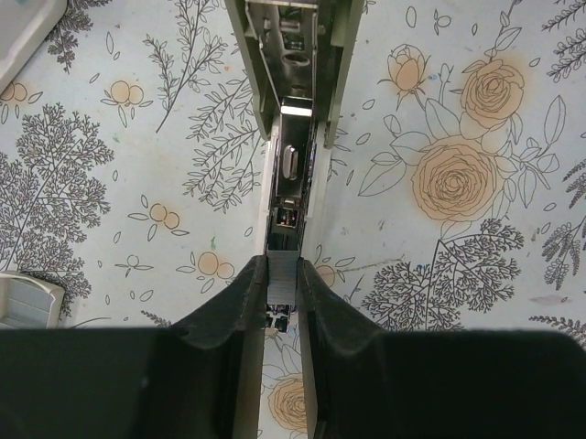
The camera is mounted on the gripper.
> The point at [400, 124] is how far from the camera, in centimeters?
Roughly 16.4 cm.
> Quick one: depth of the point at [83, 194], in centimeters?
Roughly 18.6 cm.
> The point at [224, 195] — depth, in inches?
Roughly 7.1 in.
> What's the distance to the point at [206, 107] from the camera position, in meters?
Roughly 0.170 m.
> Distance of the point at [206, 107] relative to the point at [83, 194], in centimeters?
Roughly 8.0 cm.
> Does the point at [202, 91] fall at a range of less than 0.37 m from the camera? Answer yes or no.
Yes.
